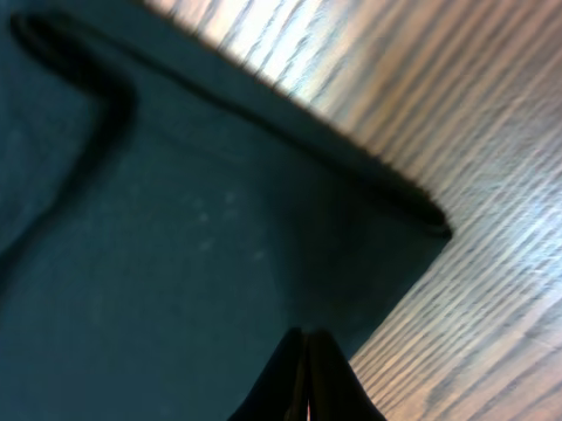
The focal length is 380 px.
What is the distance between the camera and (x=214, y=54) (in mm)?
115

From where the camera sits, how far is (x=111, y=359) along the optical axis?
0.178m

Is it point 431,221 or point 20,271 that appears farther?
point 20,271

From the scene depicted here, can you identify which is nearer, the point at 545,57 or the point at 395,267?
the point at 545,57

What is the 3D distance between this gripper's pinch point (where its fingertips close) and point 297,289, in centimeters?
4.6

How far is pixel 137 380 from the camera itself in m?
0.179

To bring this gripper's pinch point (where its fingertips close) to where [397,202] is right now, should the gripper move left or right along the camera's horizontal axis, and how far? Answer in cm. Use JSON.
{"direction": "right", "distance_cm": 3.1}

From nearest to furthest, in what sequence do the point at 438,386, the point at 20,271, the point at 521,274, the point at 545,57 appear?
1. the point at 545,57
2. the point at 521,274
3. the point at 438,386
4. the point at 20,271

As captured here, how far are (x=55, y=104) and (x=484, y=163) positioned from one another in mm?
141

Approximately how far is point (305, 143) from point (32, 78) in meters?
0.096

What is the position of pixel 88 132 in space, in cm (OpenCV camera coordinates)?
(-6.6, -2.7, 13.5)

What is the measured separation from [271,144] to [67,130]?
73mm

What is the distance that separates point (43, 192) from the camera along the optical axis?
150mm

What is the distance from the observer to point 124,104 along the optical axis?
12.8 cm

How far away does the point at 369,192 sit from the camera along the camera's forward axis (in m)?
0.120

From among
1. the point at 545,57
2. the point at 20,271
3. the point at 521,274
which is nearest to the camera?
the point at 545,57

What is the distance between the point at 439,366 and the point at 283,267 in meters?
0.070

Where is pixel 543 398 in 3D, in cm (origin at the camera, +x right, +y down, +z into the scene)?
(9.8, 7.0, 13.4)

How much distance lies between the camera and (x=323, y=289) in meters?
0.137

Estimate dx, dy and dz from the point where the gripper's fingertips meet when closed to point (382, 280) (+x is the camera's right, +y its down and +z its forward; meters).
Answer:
(0.029, -0.010, 0.036)

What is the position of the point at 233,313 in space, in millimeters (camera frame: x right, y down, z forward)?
(-18, 41, 152)

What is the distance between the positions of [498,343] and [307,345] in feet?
0.291

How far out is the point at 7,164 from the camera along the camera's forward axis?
0.149 meters

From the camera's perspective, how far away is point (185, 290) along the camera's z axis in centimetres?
15.3

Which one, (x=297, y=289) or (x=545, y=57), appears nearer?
(x=545, y=57)

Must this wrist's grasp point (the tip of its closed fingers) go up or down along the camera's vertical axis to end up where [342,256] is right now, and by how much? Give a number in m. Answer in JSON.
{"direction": "up", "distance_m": 0.018}

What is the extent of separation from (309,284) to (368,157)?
0.169 ft
